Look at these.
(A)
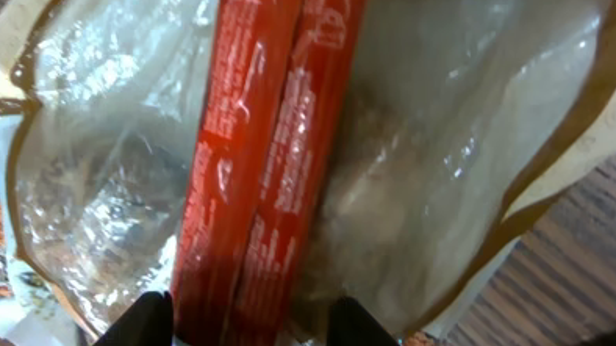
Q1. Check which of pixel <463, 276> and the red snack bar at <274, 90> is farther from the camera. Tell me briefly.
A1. Pixel <463, 276> is more distant.

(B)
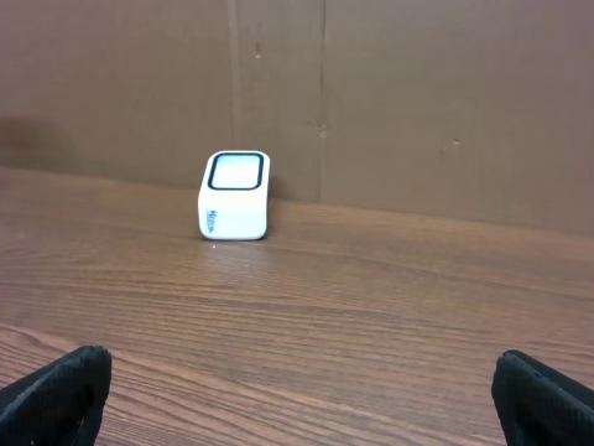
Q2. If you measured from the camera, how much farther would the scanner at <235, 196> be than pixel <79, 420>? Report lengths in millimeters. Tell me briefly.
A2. Just about 435 millimeters.

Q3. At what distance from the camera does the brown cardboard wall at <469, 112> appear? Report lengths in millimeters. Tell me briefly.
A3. The camera is 536 millimeters from the brown cardboard wall at <469, 112>.

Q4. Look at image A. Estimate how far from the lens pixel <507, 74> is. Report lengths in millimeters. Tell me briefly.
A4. Close to 101 millimeters.

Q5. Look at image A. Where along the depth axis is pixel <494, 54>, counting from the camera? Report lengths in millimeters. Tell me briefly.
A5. About 101 millimeters.

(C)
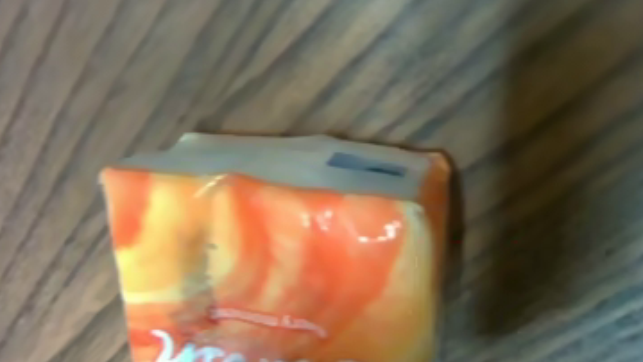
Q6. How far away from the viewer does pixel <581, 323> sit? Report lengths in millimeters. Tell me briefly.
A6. The depth is 98 millimeters.

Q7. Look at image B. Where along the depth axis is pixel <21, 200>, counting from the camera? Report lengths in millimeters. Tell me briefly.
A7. 670 millimeters or so.

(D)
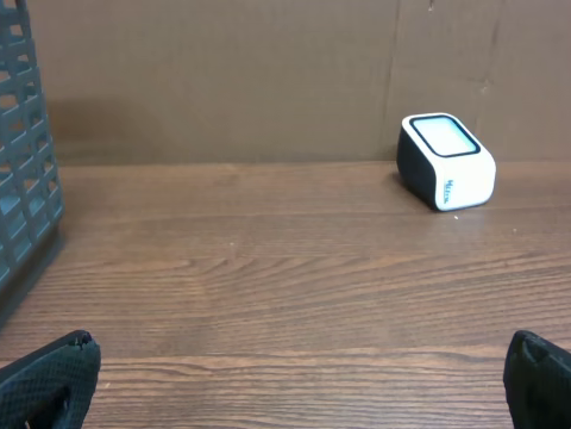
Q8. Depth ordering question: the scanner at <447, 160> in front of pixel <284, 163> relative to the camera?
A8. Yes.

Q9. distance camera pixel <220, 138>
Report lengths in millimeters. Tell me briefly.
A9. Depth: 625 millimeters.

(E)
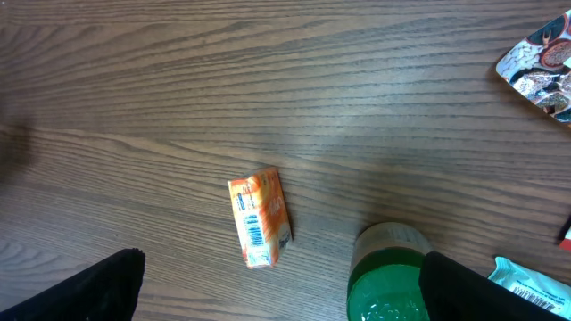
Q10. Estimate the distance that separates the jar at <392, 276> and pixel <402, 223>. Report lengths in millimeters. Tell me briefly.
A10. Just about 89 millimeters.

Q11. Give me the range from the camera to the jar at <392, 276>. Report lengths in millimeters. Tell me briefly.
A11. It's roughly 166 millimeters from the lens.

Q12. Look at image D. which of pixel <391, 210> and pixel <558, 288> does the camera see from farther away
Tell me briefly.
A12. I think pixel <391, 210>.

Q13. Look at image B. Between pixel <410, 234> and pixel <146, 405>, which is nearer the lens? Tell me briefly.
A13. I'd say pixel <146, 405>.

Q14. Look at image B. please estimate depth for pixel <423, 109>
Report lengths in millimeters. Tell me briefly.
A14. Roughly 552 millimeters from the viewpoint.

